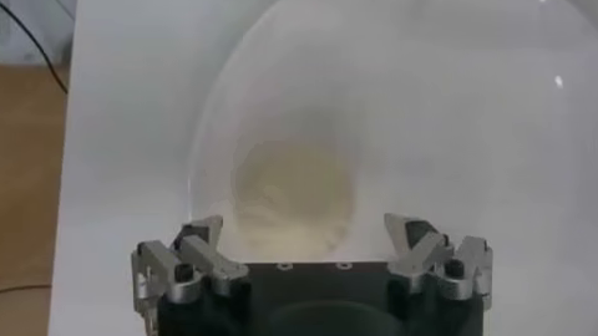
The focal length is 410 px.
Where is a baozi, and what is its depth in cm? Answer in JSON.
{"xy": [294, 189], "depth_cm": 27.3}
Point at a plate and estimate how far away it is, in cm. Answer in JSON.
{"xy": [482, 81], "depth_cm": 27.9}
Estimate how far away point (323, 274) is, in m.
0.155
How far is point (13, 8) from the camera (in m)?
0.725
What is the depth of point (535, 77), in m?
0.278
